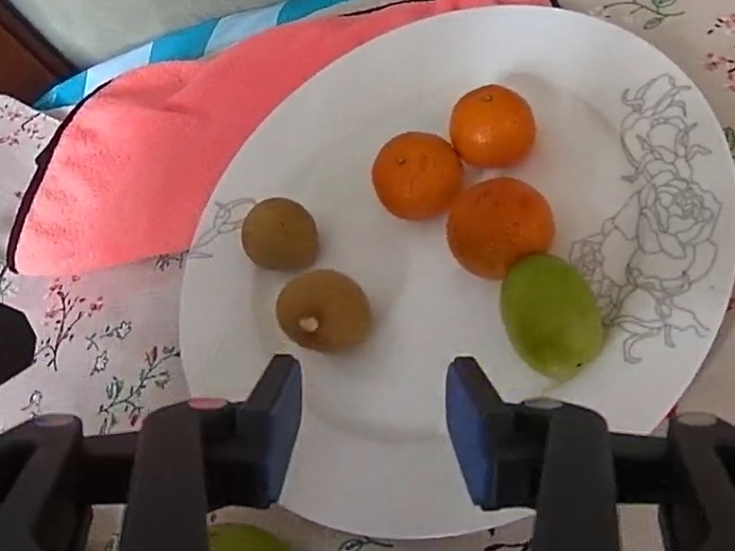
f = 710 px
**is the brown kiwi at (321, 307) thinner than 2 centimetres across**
No.

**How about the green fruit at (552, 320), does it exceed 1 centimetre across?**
Yes.

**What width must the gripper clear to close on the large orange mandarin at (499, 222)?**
3.3 centimetres.

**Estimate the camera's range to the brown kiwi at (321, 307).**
22.8 centimetres.

